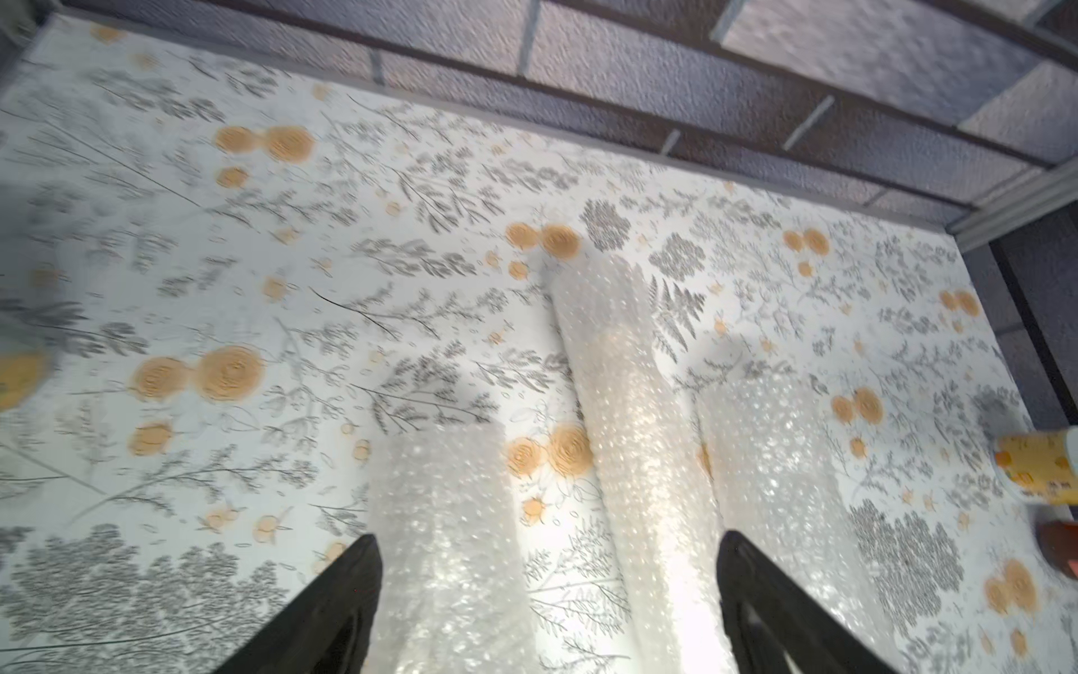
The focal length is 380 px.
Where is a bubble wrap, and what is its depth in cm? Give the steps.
Pixel: (664, 523)
Edges: (600, 481), (695, 458)
Span in the image = sqrt((695 - 600)**2 + (481 - 458)**2) = 98 px
Real span ~ 7.2 cm
Depth = focal length * real span / span in the image = 380 * 7.2 / 98 = 27.9 cm
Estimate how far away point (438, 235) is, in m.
0.353
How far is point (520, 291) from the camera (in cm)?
35.7
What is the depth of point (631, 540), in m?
0.263
